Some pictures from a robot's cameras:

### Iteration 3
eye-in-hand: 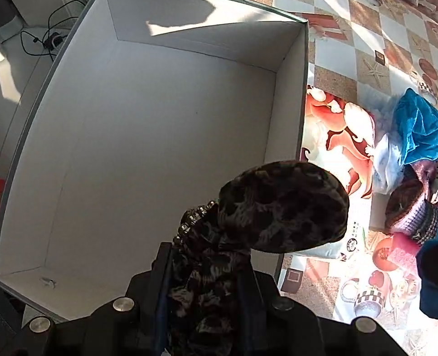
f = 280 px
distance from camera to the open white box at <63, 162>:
25.0 cm
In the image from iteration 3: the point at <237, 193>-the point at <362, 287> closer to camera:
the point at <237, 193>

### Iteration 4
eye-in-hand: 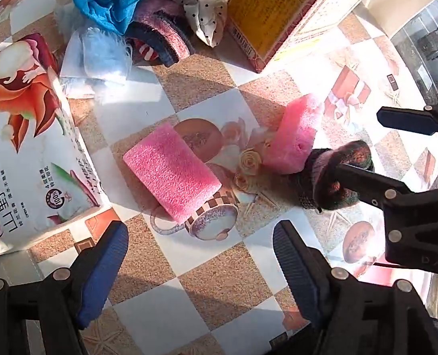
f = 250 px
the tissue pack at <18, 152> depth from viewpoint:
11.9 cm

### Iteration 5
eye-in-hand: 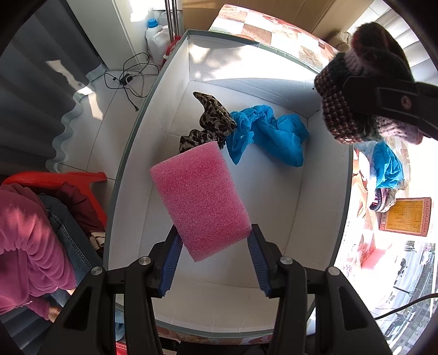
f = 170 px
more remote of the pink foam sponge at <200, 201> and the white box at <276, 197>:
the white box
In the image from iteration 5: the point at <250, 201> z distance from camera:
21.4 cm

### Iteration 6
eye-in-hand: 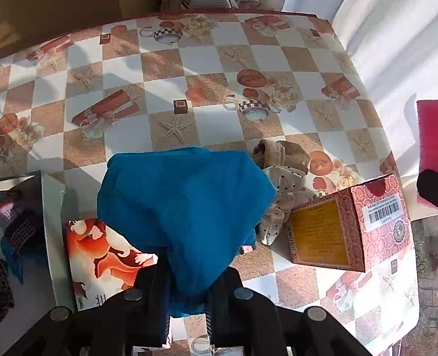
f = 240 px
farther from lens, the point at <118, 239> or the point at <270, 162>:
the point at <270, 162>
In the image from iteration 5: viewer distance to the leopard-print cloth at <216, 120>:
15.7 cm
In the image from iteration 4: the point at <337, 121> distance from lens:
25.1 cm
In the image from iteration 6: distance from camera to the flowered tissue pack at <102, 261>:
21.2 cm
